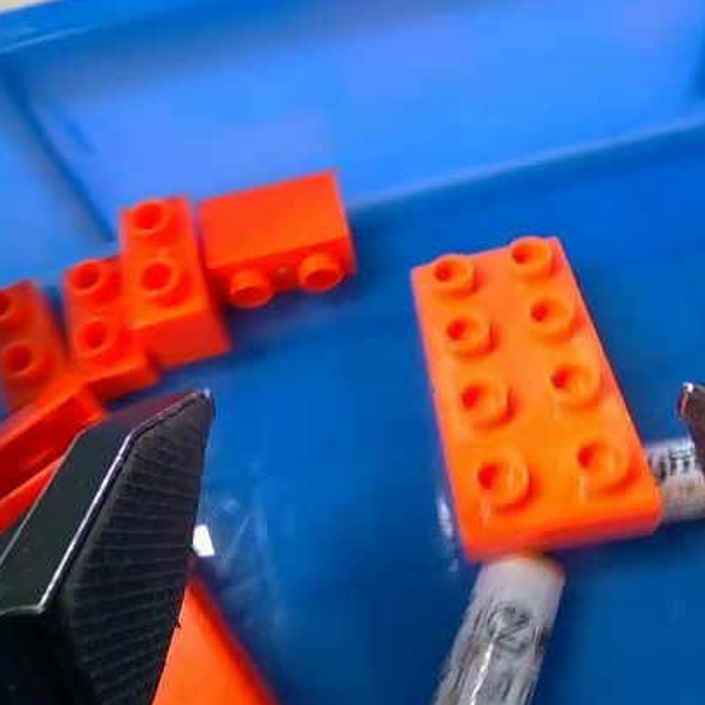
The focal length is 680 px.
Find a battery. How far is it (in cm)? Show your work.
Location: (497, 673)
Edge pixels: (447, 659), (536, 687)
Size in the image = √((536 - 447)² + (687 - 659)²) = 93 px
Physical size ≈ 1.5 cm
Depth = focal length · physical size / size in the image = 680 · 1.5 / 93 = 11.0 cm
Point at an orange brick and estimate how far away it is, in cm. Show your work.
Location: (531, 393)
Edge pixels: (437, 417), (614, 378)
Size in the image = √((614 - 437)² + (417 - 378)²) = 181 px
Physical size ≈ 3.4 cm
Depth = focal length · physical size / size in the image = 680 · 3.4 / 181 = 12.8 cm
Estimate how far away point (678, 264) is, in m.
0.160
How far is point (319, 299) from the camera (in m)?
0.167
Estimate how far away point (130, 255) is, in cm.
15.6
